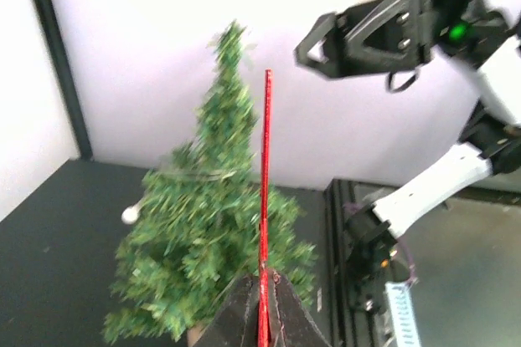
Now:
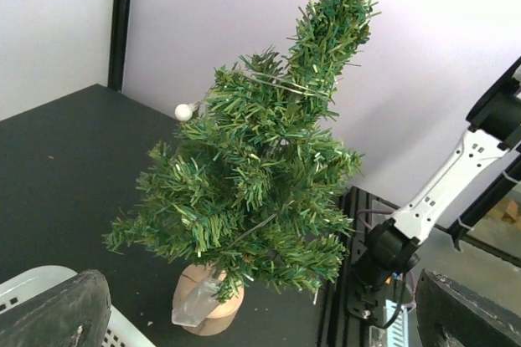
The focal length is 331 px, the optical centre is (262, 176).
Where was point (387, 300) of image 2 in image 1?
[386, 284]
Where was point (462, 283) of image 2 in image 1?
[457, 241]
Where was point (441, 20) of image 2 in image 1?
hidden
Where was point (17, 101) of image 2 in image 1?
[1, 206]
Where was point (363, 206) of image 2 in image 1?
[347, 199]
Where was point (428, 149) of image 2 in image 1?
[390, 125]
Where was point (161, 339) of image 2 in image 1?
out of view
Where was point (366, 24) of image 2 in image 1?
[250, 110]
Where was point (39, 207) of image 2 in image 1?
[49, 302]
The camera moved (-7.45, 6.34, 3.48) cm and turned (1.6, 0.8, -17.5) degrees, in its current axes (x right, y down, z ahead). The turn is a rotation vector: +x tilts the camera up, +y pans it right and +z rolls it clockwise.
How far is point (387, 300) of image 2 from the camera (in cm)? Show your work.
Match in image 1: (386, 284)
Lens distortion: small
Corrected for the turn = (386, 284) rotated by (-1.6, -0.8, 17.5) degrees = (342, 326)
Parallax in x = 342 - 387 = -45 px
Pixels from centre = 342 - 262 = 80 px
Depth = (focal length · move right - pixels from centre · move ahead) / parallax = (331 · (-7.45) - 80 · 3.48) / (-45) = (-2465.95 - 278.4) / (-45) = -2744.35 / (-45) = 61.0 cm
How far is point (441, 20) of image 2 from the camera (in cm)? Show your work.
Match in image 1: hidden, so can't triangulate
Depth ≈ 65.7 cm
